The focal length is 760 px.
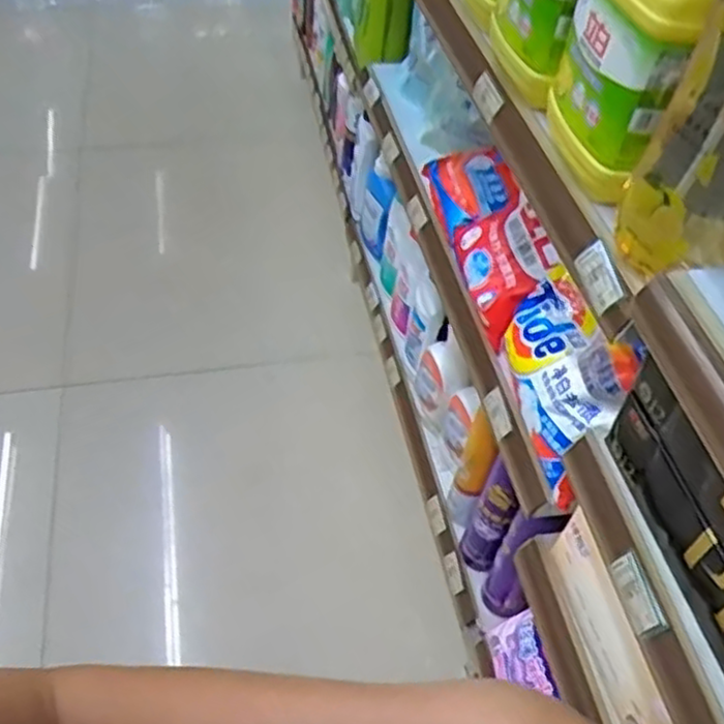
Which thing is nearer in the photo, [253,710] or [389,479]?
[253,710]

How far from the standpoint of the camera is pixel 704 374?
1.614 ft

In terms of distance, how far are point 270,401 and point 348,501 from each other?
0.317 metres

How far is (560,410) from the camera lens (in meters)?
0.739

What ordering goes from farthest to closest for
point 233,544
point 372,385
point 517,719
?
point 233,544, point 372,385, point 517,719

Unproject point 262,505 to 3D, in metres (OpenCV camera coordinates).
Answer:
(-0.216, 0.309, 1.634)

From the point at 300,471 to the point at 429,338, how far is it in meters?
0.534

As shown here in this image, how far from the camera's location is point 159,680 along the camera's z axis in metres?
0.373

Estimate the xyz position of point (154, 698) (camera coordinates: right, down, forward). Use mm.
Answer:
(-99, 161, 362)

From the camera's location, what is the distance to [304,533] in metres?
1.669

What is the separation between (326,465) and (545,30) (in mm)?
1068

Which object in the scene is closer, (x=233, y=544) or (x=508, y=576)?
(x=508, y=576)

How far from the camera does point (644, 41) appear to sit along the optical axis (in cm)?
54.5

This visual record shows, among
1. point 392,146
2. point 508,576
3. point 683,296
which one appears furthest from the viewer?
point 392,146

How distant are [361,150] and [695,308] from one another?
1080mm

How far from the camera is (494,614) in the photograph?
3.429 ft

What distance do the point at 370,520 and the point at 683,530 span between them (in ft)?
3.738

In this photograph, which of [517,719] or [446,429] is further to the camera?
[446,429]

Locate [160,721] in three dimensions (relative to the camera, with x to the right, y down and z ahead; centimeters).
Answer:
(-9.5, 16.9, 35.5)

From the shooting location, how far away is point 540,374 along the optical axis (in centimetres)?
77.6

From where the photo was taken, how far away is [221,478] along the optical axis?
1585 millimetres

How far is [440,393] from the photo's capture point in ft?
3.821

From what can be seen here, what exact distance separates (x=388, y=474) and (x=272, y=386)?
0.343 m
